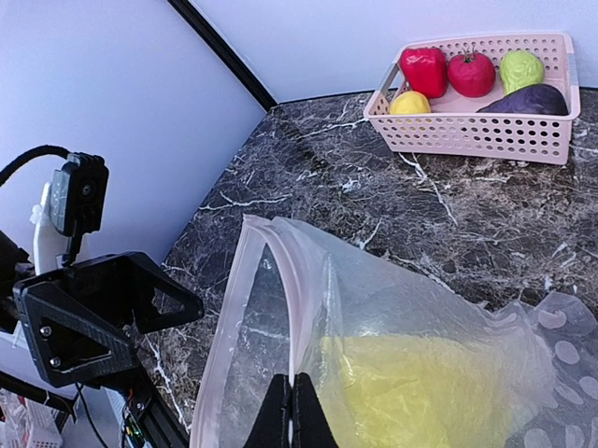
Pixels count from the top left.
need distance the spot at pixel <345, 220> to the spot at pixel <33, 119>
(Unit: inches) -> Best guess: 26 inches.
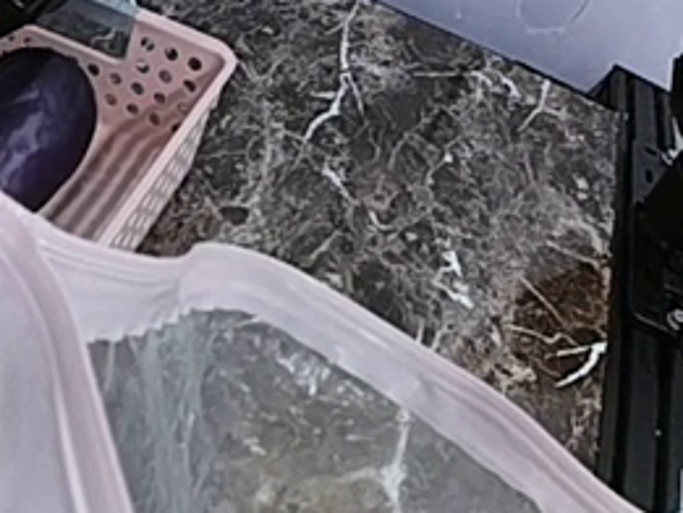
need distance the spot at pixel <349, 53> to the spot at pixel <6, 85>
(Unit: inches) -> Best guess: 12 inches.
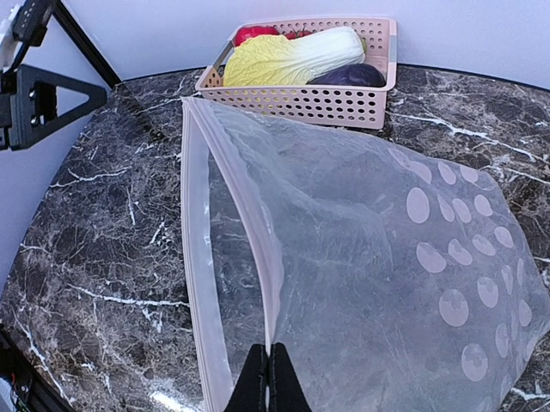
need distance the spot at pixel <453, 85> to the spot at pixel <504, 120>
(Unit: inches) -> Best guess: 4 inches.
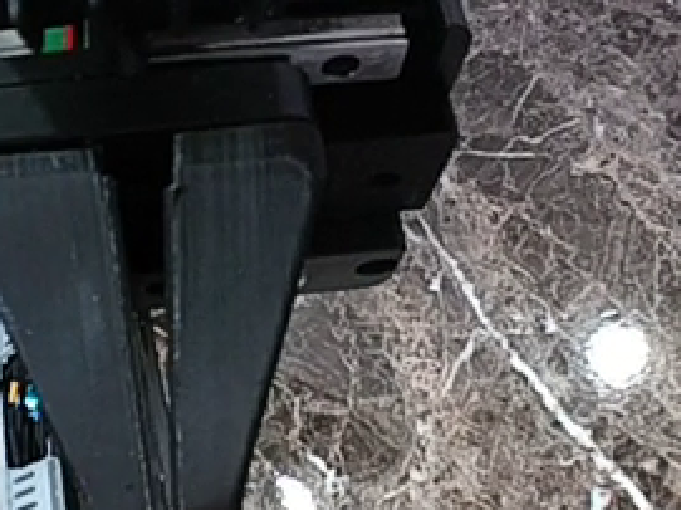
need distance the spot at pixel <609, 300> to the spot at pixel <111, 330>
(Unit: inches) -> Best guess: 14 inches.
